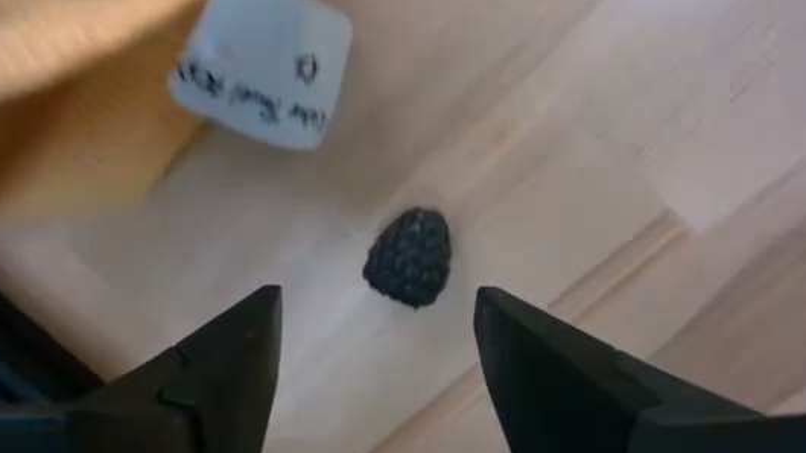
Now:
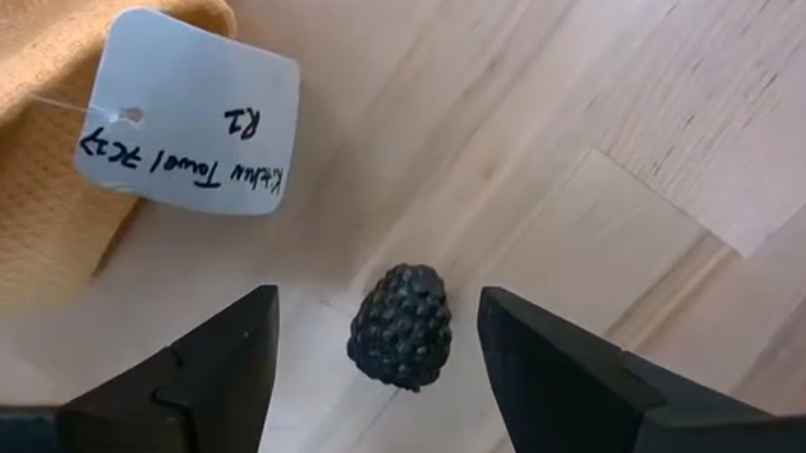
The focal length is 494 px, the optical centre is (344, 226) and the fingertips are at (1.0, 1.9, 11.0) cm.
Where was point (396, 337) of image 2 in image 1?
[406, 263]
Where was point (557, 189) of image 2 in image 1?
[553, 160]
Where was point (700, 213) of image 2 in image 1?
[666, 193]
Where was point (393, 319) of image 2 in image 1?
[405, 249]
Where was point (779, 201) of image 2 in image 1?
[729, 192]
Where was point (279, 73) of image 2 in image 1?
[336, 31]
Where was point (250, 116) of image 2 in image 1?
[312, 66]
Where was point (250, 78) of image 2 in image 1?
[317, 33]
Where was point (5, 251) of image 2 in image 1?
[84, 154]
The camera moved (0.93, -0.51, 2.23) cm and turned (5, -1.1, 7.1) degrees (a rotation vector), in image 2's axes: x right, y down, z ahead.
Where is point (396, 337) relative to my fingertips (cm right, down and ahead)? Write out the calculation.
Match in image 1: (406, 263)
Lens distortion: small
Without the rotation = (406, 263) rotated by (-5, 1.1, -7.1) degrees = (423, 298)
Parallax in y = 298 - 337 = -39 px
Pixels from centre = 298 - 226 = 72 px
Depth = (focal length * move down - pixels from centre * move ahead) / parallax = (494 * (-0.51) - 72 * 2.23) / (-39) = (-251.94 - 160.56) / (-39) = -412.5 / (-39) = 10.6 cm
Right of the camera = (x - centre x) * depth / focal length = (396 - 344) * 10.6 / 494 = 1.1 cm
Down from the camera = (y - centre y) * depth / focal length = (337 - 226) * 10.6 / 494 = 2.4 cm
Offset = (right, down, depth) - fingertips = (1.1, 2.4, 10.6) - (1.0, 1.9, 11.0) = (0.1, 0.5, -0.4) cm
Is that point where the fingertips would close? yes
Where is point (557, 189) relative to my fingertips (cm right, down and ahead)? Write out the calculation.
Match in image 1: (553, 160)
Lens distortion: small
Without the rotation = (553, 160) rotated by (-5, 1.1, -7.1) degrees = (555, 177)
Parallax in y = 177 - 189 = -12 px
Pixels from centre = 177 - 226 = -49 px
Depth = (focal length * move down - pixels from centre * move ahead) / parallax = (494 * (-0.51) - (-49) * 2.23) / (-12) = (-251.94 - (-109.27)) / (-12) = -142.67 / (-12) = 11.9 cm
Right of the camera = (x - centre x) * depth / focal length = (557 - 344) * 11.9 / 494 = 5.1 cm
Down from the camera = (y - centre y) * depth / focal length = (189 - 226) * 11.9 / 494 = -0.9 cm
Offset = (right, down, depth) - fingertips = (5.1, -0.9, 11.9) - (1.0, 1.9, 11.0) = (4.1, -2.8, 0.9) cm
Is that point where the fingertips would close? no
